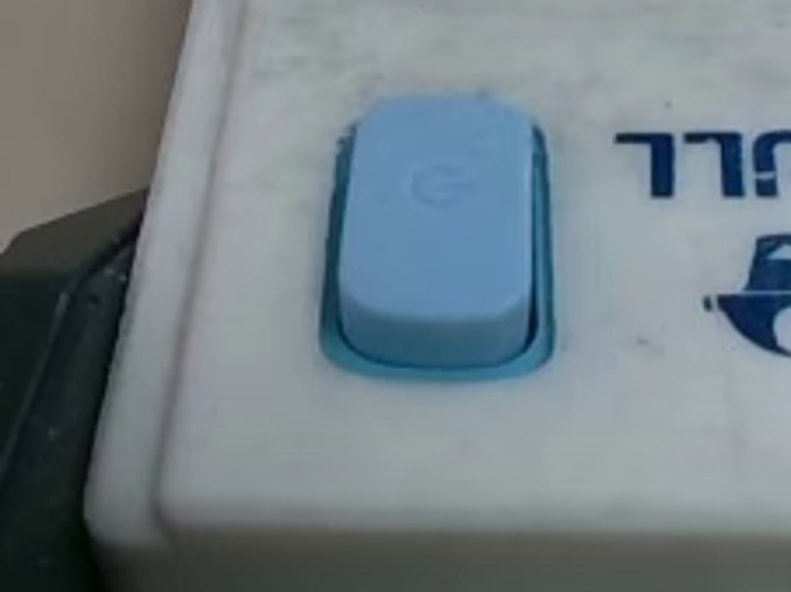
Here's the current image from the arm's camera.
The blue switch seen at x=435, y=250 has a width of 1.1cm.
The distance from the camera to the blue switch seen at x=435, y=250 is 7.6cm.
